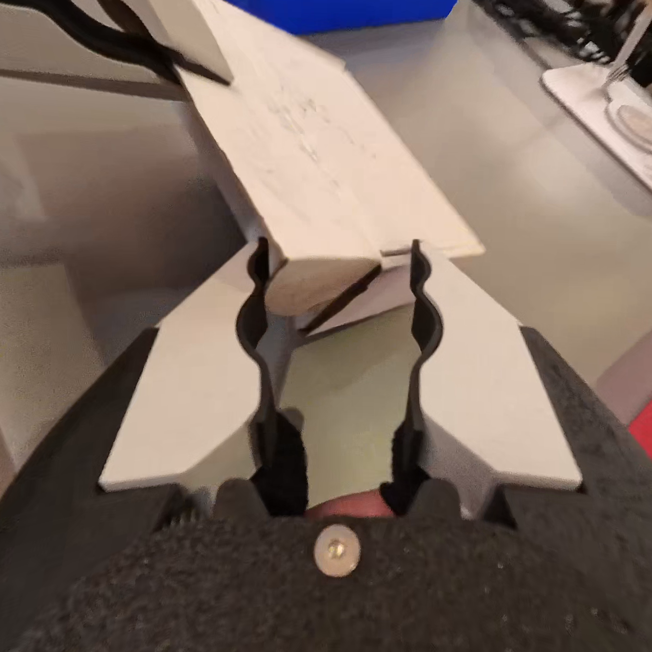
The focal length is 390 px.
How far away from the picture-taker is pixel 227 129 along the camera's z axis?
0.353 feet

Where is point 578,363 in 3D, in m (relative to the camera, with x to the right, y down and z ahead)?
(0.170, 0.023, 0.255)

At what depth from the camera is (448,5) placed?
390 millimetres

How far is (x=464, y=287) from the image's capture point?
0.10 meters

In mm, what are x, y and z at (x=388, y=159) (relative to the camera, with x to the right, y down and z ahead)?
(30, -80, 174)

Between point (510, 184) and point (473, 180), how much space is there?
39mm

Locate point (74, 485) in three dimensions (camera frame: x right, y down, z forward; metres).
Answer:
(-0.039, 0.024, 0.066)

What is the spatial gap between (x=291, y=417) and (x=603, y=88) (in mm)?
556

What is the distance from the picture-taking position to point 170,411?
7.6 centimetres

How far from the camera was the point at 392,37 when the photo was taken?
0.36 metres

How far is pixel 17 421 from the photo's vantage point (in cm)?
16.4

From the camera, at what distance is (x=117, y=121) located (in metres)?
0.23

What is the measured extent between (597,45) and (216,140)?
26.53 inches

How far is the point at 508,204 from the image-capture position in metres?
0.30

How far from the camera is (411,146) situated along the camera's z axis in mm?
299

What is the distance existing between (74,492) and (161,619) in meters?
0.03
